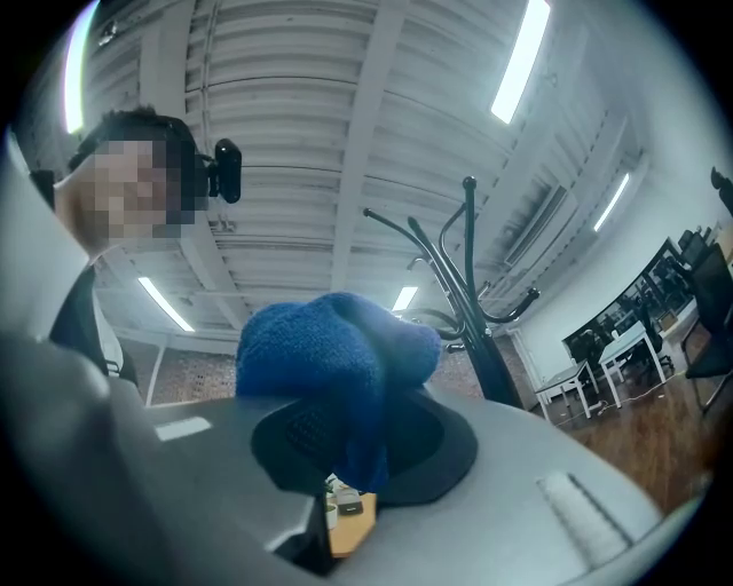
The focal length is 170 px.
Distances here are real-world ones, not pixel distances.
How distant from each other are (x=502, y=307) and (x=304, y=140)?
15.741ft

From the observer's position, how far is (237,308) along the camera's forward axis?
229.5cm

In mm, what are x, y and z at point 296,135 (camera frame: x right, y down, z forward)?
(-601, -1276, 1076)

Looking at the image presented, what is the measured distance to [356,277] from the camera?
8.131ft

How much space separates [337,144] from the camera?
1.20 meters

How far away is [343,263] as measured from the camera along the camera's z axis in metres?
1.88

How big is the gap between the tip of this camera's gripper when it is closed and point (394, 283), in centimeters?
262.3

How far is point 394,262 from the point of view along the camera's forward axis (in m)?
2.36

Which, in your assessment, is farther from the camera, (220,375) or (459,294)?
(220,375)

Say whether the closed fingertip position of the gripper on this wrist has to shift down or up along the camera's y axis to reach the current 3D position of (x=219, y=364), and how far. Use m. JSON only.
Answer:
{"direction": "down", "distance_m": 1.306}

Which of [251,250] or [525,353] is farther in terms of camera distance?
[525,353]

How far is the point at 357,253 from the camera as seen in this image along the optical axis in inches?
84.50

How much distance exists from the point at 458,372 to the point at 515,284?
2243 millimetres

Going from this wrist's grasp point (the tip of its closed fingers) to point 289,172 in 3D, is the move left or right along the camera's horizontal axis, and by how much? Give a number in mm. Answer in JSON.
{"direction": "left", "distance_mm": 712}

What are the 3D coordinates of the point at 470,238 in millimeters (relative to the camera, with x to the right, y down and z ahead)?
(167, -86, 258)

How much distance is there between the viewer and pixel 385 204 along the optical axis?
5.569ft

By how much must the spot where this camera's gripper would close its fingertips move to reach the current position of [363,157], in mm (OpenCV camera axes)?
(-35, -1044, 994)

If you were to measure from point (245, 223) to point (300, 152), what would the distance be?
948 mm

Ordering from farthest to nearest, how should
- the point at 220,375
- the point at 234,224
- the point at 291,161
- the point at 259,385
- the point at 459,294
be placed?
the point at 220,375, the point at 234,224, the point at 291,161, the point at 459,294, the point at 259,385

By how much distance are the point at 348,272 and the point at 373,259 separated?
1.325 ft

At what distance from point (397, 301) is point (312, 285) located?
4.165 feet

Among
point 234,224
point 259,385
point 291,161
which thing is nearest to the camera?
point 259,385

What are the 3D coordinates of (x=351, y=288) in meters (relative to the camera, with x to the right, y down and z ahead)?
(-0.280, -0.026, 2.644)

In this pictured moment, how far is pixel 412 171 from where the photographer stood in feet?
4.79

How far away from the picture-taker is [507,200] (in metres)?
1.50

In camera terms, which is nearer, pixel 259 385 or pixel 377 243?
pixel 259 385

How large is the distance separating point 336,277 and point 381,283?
0.86m
